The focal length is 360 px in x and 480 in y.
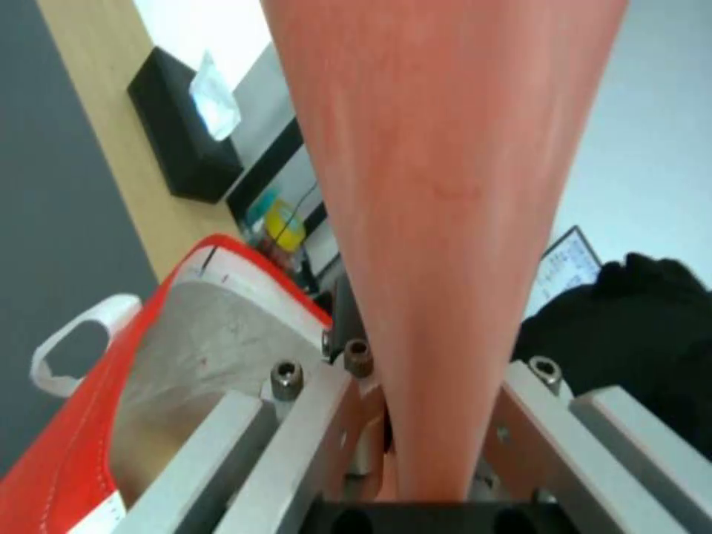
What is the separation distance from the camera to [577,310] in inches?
30.49

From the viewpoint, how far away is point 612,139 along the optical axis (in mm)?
2177

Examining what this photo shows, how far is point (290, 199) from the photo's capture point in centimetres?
121.7

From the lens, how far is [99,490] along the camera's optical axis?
0.469 ft

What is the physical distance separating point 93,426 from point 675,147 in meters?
2.799

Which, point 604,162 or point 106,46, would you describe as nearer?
point 106,46

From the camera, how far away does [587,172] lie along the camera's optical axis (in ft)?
7.257

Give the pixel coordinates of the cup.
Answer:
(437, 185)

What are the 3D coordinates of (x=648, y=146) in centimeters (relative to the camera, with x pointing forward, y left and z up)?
(210.3, -171.7, 51.9)

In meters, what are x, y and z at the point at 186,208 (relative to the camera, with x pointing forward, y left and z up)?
(0.692, 0.328, 0.080)

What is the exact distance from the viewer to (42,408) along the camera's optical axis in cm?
36.1

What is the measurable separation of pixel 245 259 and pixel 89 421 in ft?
0.400

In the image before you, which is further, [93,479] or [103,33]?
[103,33]

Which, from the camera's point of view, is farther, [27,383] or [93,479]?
[27,383]

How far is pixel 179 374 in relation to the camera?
0.291m

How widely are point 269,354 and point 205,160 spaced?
464mm

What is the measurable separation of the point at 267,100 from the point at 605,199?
7.033ft

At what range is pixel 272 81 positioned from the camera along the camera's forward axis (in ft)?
2.831
